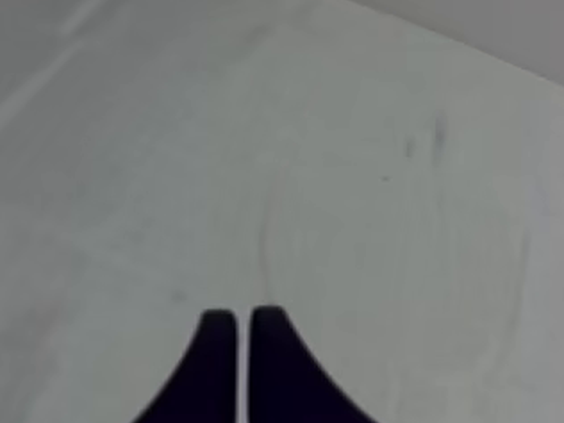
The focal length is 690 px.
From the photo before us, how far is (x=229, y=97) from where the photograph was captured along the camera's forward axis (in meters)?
0.492

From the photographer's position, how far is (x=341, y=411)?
0.290 ft

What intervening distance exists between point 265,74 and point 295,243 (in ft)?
0.570

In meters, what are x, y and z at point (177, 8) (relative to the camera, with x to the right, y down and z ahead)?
(-0.088, -0.173, 0.566)

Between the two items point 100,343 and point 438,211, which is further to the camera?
point 438,211

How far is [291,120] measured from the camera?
19.33 inches

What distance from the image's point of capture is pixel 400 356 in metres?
0.368

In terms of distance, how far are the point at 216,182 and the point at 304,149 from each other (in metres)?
0.075

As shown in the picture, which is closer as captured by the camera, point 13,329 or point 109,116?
point 13,329

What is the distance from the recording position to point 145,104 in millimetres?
462

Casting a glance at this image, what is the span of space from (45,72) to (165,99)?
8.8 centimetres

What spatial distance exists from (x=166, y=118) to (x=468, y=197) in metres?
0.219

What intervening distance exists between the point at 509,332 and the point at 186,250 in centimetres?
19.9

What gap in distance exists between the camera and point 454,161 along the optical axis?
1.673ft

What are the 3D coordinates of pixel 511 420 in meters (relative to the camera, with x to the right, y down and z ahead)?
(0.126, 0.114, 0.352)

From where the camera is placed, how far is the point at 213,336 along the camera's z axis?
0.367ft

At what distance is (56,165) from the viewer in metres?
0.398

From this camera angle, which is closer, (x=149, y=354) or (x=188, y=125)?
(x=149, y=354)

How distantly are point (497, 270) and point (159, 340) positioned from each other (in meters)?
0.226

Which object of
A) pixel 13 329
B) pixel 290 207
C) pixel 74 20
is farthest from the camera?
pixel 74 20

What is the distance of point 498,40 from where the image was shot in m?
0.648

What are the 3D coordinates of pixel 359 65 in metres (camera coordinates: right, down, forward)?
(0.067, -0.124, 0.577)

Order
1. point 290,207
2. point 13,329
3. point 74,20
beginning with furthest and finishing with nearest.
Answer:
point 74,20 → point 290,207 → point 13,329
